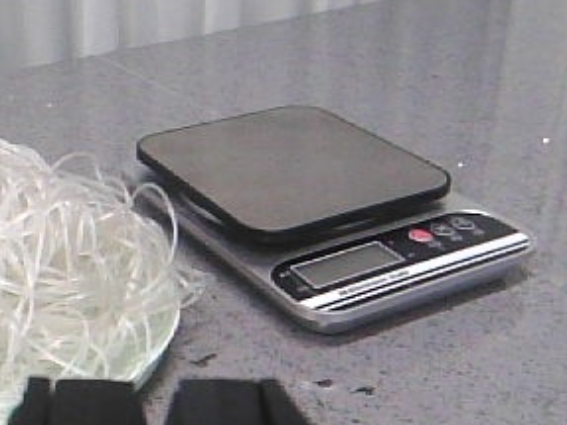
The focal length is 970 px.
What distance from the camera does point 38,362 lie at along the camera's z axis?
376 millimetres

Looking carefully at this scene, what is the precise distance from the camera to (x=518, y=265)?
0.529m

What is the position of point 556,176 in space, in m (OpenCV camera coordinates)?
(0.169, -0.022, 0.639)

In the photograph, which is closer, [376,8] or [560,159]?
[560,159]

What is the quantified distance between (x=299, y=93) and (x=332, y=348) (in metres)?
0.360

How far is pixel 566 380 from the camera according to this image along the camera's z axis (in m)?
0.436

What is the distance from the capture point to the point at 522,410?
1.362 ft

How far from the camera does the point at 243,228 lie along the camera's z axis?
0.476m

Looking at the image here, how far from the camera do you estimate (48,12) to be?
834 mm

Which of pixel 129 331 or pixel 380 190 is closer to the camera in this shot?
pixel 129 331

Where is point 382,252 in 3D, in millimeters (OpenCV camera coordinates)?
(48, 19, 486)

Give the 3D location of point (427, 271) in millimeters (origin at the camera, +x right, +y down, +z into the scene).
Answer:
(68, 28, 475)

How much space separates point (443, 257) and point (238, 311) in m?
0.104

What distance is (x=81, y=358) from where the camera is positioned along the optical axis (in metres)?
0.384

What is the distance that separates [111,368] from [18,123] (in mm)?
351

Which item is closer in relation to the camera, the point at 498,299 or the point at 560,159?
the point at 498,299

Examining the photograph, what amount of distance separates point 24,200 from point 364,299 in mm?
160

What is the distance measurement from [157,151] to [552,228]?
0.227m

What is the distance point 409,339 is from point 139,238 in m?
0.133

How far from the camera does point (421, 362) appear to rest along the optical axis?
439 mm

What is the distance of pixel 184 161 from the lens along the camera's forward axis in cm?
53.8

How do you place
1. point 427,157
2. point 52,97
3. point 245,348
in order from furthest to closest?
point 52,97
point 427,157
point 245,348

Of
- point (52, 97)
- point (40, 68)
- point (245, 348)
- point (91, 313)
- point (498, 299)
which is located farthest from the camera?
point (40, 68)
